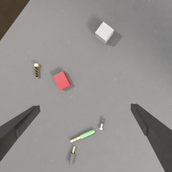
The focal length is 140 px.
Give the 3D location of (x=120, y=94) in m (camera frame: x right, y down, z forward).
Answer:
(0.089, 0.021, 0.355)

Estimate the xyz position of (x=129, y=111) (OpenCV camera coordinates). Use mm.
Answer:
(112, 66, 356)

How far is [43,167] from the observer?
0.39 meters

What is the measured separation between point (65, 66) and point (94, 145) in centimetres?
22.1

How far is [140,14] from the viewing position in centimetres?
33.7

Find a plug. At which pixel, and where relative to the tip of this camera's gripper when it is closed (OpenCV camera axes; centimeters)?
[83,135], offset (-0.5, 10.7, 23.5)

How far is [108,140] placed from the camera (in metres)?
0.37

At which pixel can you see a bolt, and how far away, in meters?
[101, 124], 0.357 meters

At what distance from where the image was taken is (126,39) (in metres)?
0.34

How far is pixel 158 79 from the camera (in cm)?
34.3

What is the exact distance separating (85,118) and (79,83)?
0.10 meters

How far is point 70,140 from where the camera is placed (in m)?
0.37

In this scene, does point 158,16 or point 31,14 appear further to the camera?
point 31,14

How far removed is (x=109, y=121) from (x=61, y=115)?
126mm

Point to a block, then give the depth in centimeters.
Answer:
(62,80), 35.1 centimeters

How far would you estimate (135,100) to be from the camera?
1.156 feet

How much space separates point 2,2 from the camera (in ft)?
2.27
